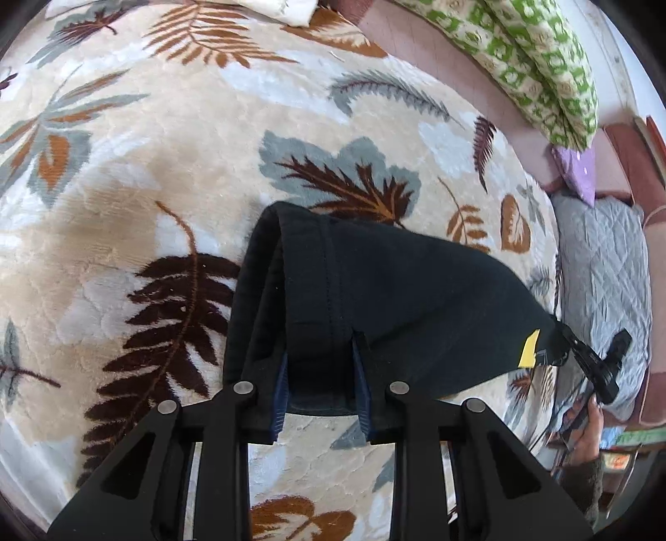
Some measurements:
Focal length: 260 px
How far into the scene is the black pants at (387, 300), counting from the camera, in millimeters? roughly 152mm
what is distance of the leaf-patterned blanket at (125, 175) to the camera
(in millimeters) roughly 112mm
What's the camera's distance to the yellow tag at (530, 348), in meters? roughly 0.258m
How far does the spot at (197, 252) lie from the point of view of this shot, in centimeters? roughly 12.9cm
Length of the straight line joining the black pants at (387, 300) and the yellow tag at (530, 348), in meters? roughly 0.288m
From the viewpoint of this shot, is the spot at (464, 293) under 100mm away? no
